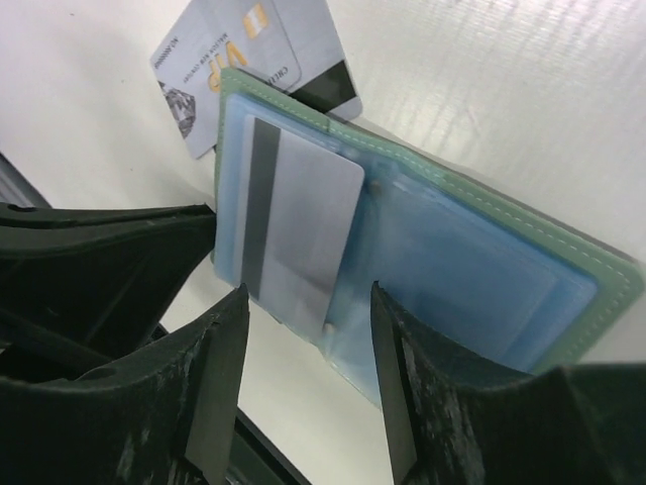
With respect to the gripper tips, the lateral displacement of the silvery credit card at (303, 228) is 0.1 inches to the left.
The fingertips would draw even with the silvery credit card at (303, 228) after a forward move of 1.0 inches.
